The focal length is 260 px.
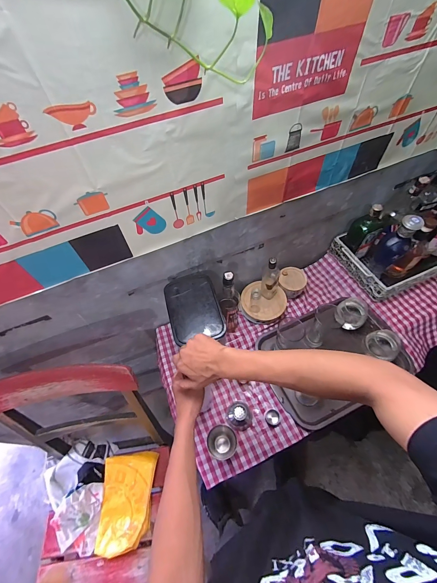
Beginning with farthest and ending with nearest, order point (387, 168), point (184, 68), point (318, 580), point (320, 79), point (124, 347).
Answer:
point (124, 347)
point (387, 168)
point (320, 79)
point (184, 68)
point (318, 580)

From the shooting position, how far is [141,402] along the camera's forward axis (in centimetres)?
76.0

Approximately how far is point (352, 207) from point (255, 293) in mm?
427

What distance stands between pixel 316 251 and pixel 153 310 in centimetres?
62.7

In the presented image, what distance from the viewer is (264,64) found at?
0.422 metres

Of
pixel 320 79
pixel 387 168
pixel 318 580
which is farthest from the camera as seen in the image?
pixel 387 168

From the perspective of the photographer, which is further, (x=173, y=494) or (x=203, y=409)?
(x=203, y=409)

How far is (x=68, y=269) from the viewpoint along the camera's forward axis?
568 millimetres

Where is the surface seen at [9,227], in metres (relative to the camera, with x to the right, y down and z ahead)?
(-0.373, -0.114, 0.443)

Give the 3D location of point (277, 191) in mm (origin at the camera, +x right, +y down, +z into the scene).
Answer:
(148, -256, 656)

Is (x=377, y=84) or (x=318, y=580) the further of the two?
(x=377, y=84)

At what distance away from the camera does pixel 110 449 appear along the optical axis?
36.39 inches

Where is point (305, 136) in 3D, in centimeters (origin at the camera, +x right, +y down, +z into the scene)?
(19.2, -34.3, 56.8)

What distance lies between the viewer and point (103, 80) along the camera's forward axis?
348 mm

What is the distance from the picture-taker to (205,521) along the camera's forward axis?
110.4 centimetres

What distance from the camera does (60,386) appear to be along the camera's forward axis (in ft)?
2.175

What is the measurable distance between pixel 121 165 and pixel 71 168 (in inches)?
3.25

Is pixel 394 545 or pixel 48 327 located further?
pixel 48 327

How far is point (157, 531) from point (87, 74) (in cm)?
62.9

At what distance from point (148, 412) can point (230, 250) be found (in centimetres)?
56.3

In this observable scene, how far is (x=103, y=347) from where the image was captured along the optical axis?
0.888m

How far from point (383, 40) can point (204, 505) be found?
5.153ft

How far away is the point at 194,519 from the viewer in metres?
0.380
